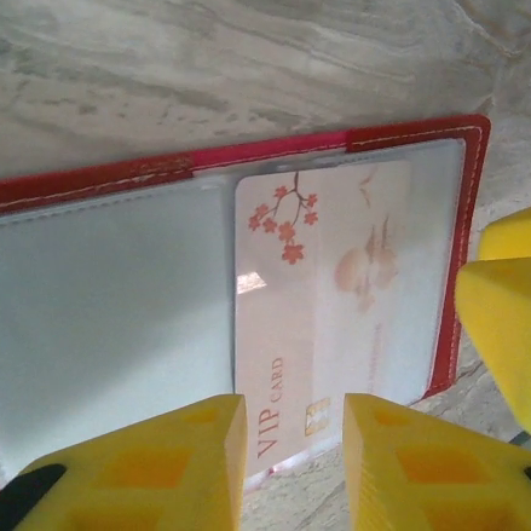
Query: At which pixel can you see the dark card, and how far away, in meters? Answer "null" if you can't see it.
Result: null
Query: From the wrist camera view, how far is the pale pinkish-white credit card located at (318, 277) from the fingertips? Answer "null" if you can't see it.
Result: 0.047 metres.
